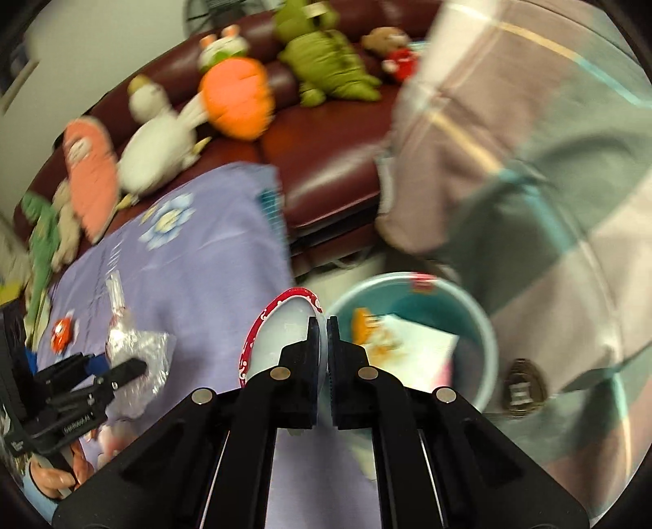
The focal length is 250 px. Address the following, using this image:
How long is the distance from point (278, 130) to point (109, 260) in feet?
2.02

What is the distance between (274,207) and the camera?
509 mm

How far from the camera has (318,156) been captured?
1.865 ft

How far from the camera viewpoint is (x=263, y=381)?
0.240 feet

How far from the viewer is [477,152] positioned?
253mm

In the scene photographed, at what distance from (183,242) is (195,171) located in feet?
1.26

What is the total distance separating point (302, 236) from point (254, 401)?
0.55 metres

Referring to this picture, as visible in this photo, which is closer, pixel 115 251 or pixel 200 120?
pixel 115 251

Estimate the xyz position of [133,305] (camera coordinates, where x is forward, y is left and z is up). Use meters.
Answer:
(0.327, 0.318, -0.073)

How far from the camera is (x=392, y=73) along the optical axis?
73.3cm

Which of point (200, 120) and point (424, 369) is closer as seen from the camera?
point (424, 369)

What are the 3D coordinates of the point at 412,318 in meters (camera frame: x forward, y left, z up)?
(0.384, -0.147, -0.091)

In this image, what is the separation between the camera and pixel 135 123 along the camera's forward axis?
2.319 feet

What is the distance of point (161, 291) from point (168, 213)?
0.20 meters

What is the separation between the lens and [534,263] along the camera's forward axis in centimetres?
18.6

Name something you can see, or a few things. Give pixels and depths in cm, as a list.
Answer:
- teal trash bucket (485,325): 25.8 cm
- purple flowered cloth (196,261): 34.2 cm

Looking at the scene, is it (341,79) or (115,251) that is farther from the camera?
(341,79)

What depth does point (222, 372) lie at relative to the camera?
0.24 m
